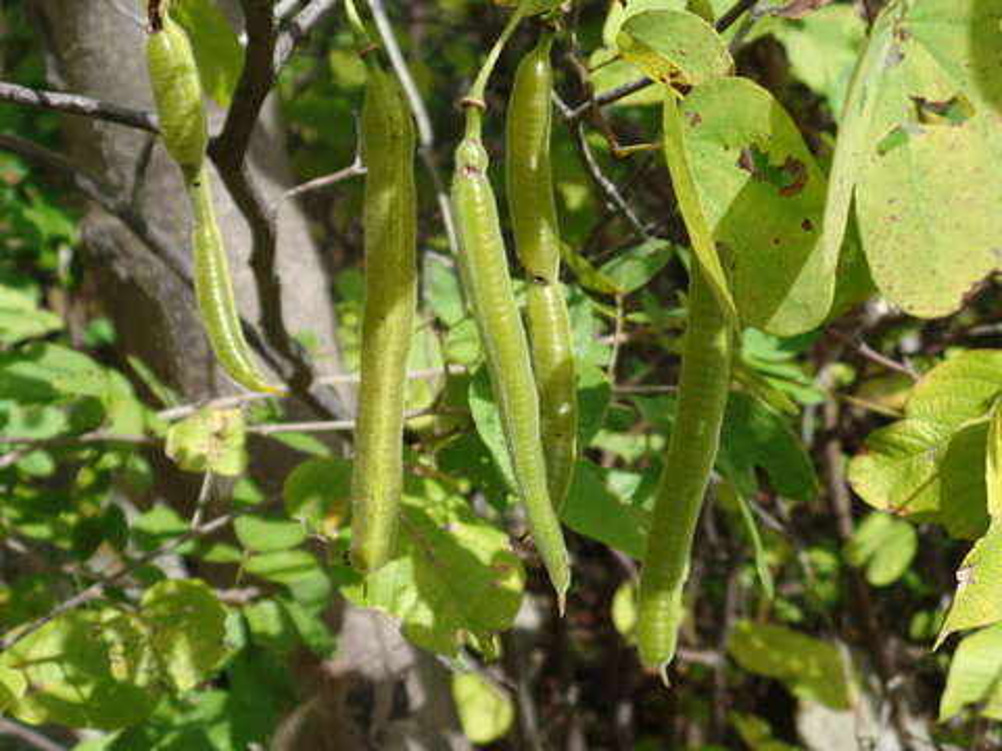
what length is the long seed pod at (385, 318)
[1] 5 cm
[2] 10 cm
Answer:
2
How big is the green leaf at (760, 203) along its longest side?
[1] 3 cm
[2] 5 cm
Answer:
2
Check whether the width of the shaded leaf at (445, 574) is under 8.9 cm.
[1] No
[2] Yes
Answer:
2
